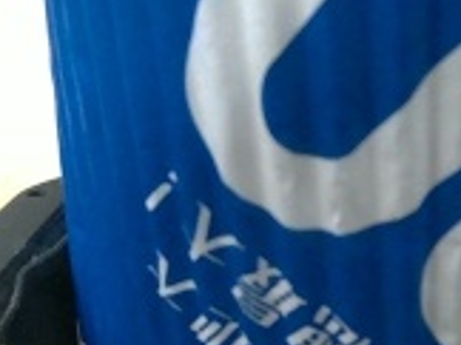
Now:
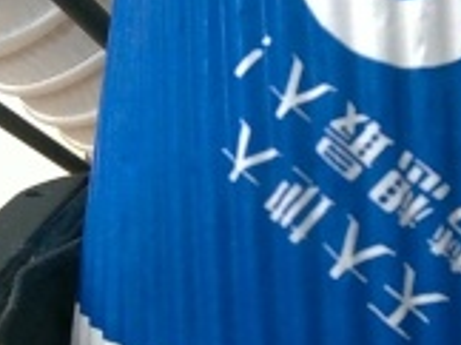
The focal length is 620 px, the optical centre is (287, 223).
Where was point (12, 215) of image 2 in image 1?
on the gripper
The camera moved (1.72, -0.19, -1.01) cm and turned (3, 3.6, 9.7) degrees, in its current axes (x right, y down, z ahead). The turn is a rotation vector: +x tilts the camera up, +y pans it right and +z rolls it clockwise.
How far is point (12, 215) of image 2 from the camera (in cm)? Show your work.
In image 1: it moves with the camera, so can't triangulate
Depth ~ 8.3 cm
